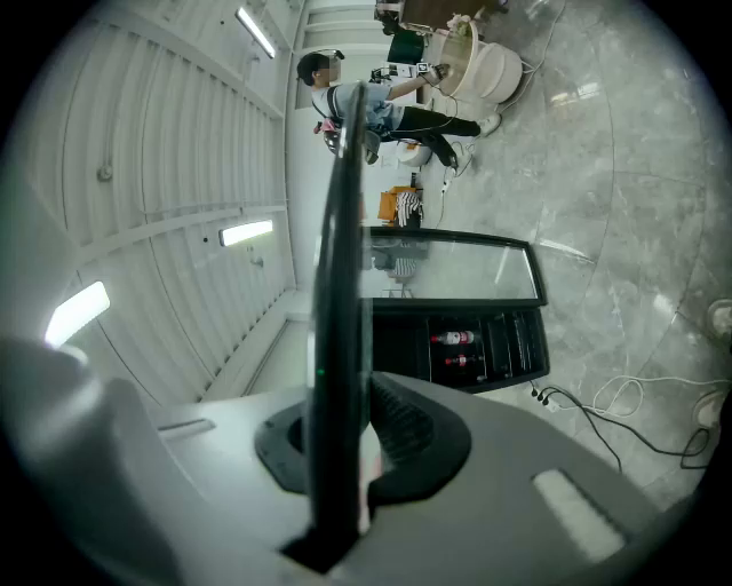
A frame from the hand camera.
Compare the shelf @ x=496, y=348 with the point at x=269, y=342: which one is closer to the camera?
The shelf @ x=496, y=348
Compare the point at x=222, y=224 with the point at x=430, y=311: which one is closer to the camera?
The point at x=430, y=311
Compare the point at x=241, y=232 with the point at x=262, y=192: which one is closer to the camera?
The point at x=241, y=232
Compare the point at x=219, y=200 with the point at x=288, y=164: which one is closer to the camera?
The point at x=219, y=200
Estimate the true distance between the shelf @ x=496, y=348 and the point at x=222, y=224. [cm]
About 308 centimetres
